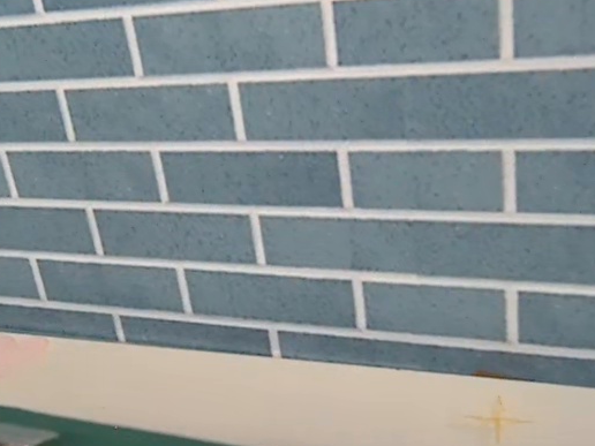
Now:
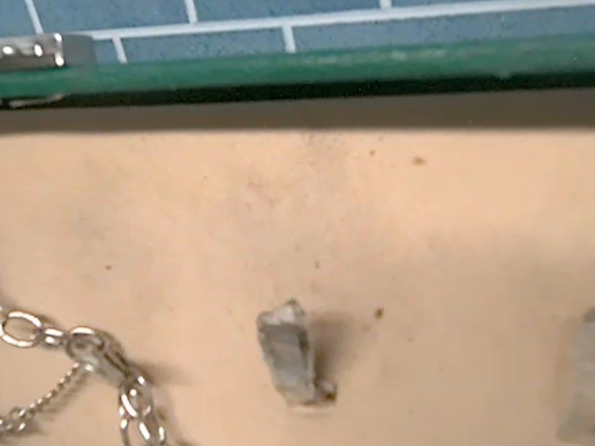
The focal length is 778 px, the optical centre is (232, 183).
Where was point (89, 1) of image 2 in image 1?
[64, 173]
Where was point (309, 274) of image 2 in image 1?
out of view
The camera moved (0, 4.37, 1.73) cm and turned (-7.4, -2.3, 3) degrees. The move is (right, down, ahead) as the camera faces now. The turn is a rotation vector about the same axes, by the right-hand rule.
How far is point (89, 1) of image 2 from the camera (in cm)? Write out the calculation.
Same point in image 1: (64, 173)
Lens distortion: small, but non-square pixels can throw off triangulation
Estimated depth ≈ 52.4 cm
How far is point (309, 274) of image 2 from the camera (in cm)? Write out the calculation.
Same point in image 1: out of view, so can't triangulate
Estimated depth ≈ 12.0 cm
